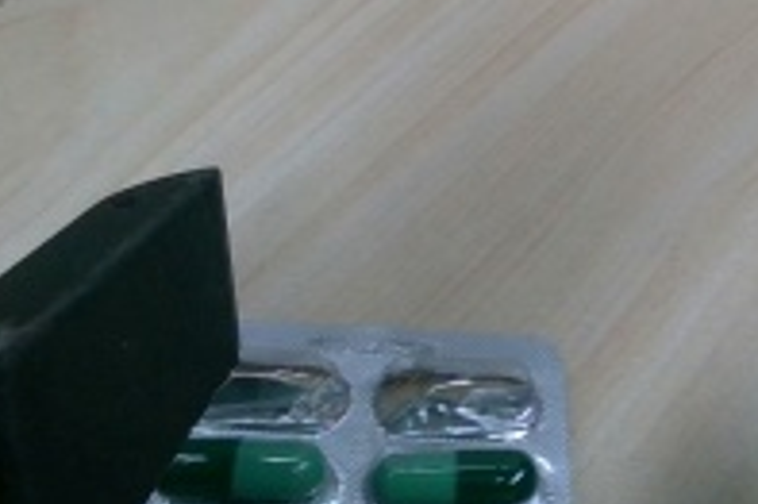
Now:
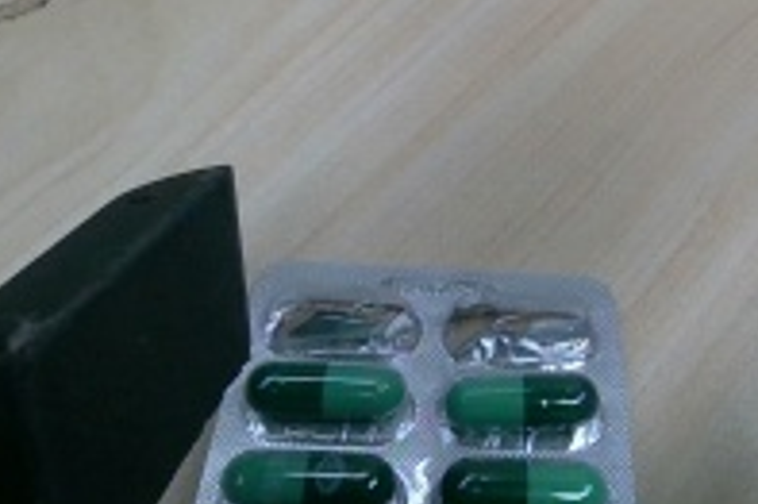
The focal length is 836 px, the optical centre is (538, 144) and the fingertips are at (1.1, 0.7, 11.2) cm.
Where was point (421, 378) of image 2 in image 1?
[347, 452]
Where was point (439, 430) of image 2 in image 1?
out of view
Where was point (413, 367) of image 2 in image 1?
[338, 439]
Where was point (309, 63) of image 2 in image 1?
[242, 100]
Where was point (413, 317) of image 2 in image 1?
[341, 382]
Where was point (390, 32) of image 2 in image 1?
[331, 68]
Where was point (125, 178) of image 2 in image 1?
[36, 223]
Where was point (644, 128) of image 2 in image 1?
[599, 172]
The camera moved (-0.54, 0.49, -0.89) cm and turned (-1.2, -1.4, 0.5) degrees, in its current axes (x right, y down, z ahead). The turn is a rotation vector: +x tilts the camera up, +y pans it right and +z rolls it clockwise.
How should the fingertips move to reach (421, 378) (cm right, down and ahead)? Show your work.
In image 1: (347, 452)
Lens distortion: small
With the camera's turn undone = (347, 452) rotated by (1.2, 1.4, -0.5) degrees = (372, 432)
Shift in y = 432 - 378 = 54 px
Pixels from centre = 432 - 144 = 288 px
Depth = (focal length * move down - pixels from centre * move ahead) / shift = (836 * 0.49 - 288 * (-0.89)) / 54 = (409.64 - (-256.32)) / 54 = 665.96 / 54 = 12.3 cm
Right of the camera = (x - centre x) * depth / focal length = (421 - 538) * 12.3 / 836 = -1.7 cm
Down from the camera = (y - centre y) * depth / focal length = (378 - 144) * 12.3 / 836 = 3.4 cm
From the fingertips = (right, down, depth) - fingertips = (-1.7, 3.4, 12.3) - (1.1, 0.7, 11.2) = (-2.8, 2.7, 1.1) cm
Would closing now pinch that exact spot? no
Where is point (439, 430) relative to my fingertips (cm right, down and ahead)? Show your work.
In image 1: out of view, so can't triangulate
Depth ~ 11.3 cm
Right of the camera = (x - centre x) * depth / focal length = (439 - 538) * 11.3 / 836 = -1.3 cm
Down from the camera = (y - centre y) * depth / focal length = (430 - 144) * 11.3 / 836 = 3.9 cm
From the fingertips = (right, down, depth) - fingertips = (-1.3, 3.9, 11.3) - (1.1, 0.7, 11.2) = (-2.4, 3.2, 0.1) cm
Would closing now pinch that exact spot? no
